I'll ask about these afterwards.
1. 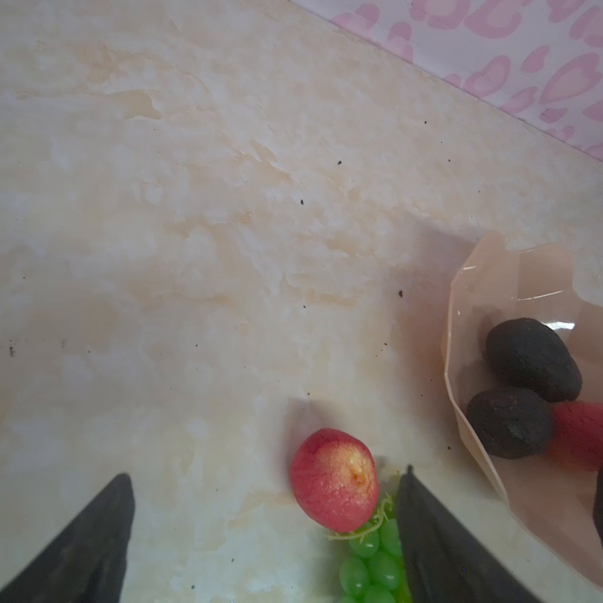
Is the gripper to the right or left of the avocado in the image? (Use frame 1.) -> left
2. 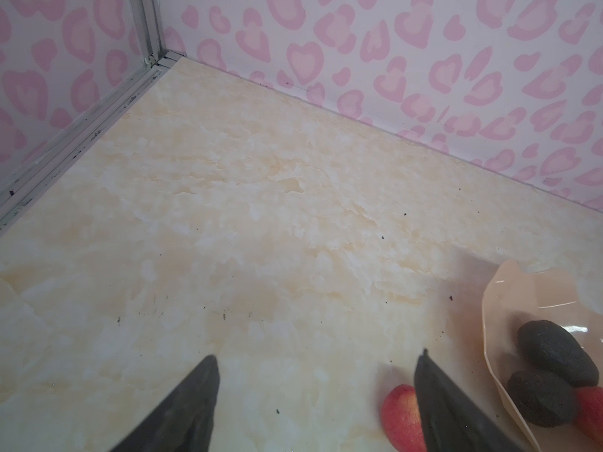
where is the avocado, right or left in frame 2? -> right
